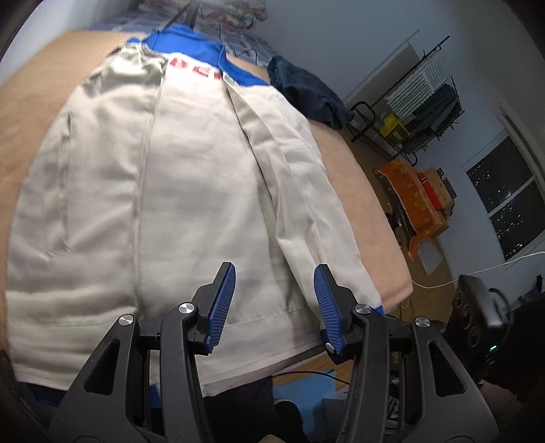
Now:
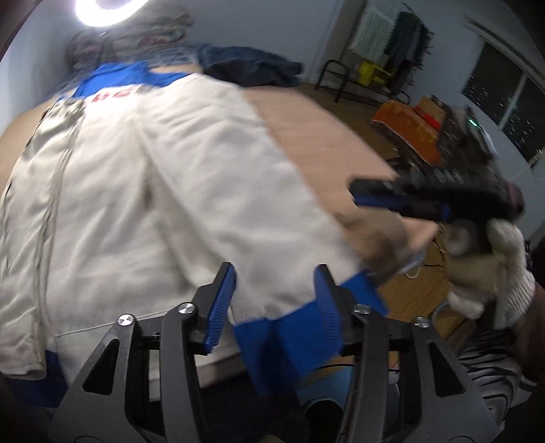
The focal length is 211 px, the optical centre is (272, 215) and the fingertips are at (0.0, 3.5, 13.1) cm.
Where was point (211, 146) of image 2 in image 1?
[299, 183]
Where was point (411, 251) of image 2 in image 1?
[394, 303]
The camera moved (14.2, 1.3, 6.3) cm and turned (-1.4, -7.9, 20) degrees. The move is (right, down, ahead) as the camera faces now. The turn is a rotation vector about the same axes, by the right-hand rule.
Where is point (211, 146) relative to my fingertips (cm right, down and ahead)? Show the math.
In image 1: (299, 183)
Lens distortion: small
Without the rotation = (299, 183) rotated by (1.4, 7.9, -20) degrees = (315, 164)
Shift in x = 315 − 211 = 104 px
Pixels from centre = 315 − 272 = 43 px
Depth = (focal length × move right − pixels from centre × move ahead) / shift = (211 × 14.2 − 43 × 6.3) / 104 = (2996.2 − 270.9) / 104 = 2725.3 / 104 = 26.2 cm
Right of the camera ≈ -8.1 cm
Down from the camera ≈ -9.2 cm
From the fingertips = (right, down, depth) − fingertips = (-8.1, -9.2, 26.2) − (0.0, 3.5, 13.1) = (-8.1, -12.7, 13.1) cm
Between the fingers? no
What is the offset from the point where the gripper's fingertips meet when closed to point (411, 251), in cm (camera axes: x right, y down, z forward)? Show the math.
In image 1: (394, 303)
Lens distortion: too large to triangulate
Estimated depth ≈ 25.4 cm
Right of the camera ≈ 20.3 cm
Down from the camera ≈ 5.3 cm
From the fingertips = (right, down, depth) − fingertips = (20.3, 5.3, 25.4) − (0.0, 3.5, 13.1) = (20.3, 1.8, 12.3) cm
Between the fingers? no
